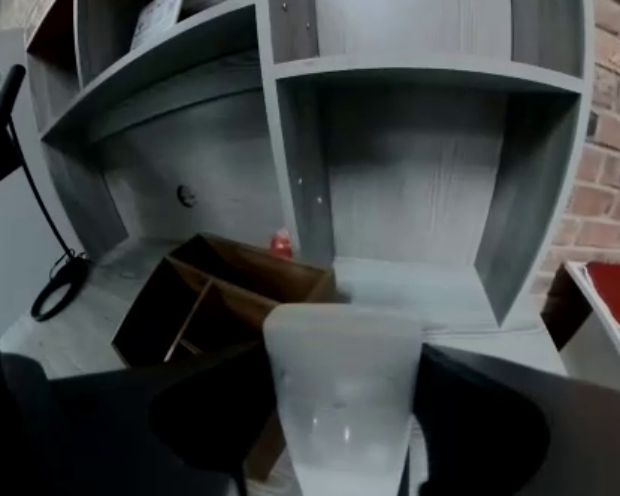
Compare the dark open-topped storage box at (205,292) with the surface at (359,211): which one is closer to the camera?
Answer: the dark open-topped storage box at (205,292)
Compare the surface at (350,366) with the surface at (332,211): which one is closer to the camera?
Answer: the surface at (350,366)
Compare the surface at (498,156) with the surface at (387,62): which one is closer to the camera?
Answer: the surface at (387,62)
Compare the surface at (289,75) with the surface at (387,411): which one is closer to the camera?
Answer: the surface at (387,411)
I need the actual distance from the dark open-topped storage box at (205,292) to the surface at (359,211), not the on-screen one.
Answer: approx. 24.4 cm
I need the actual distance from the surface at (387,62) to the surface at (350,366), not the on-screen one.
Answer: approx. 18.2 cm
